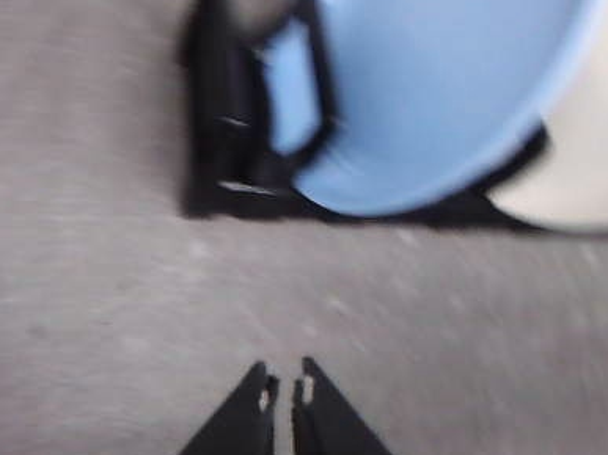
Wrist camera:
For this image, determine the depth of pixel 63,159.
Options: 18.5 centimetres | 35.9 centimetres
35.9 centimetres
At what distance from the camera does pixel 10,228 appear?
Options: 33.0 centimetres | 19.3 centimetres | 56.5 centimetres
33.0 centimetres
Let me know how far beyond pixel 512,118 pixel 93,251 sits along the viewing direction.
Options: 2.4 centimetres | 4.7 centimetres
4.7 centimetres
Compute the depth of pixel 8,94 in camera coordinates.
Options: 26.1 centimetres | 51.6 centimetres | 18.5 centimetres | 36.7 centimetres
36.7 centimetres
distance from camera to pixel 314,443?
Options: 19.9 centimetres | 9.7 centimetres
9.7 centimetres
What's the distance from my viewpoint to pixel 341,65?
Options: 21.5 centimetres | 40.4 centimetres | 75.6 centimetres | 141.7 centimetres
40.4 centimetres
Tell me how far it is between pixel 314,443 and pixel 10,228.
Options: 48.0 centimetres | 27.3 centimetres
27.3 centimetres
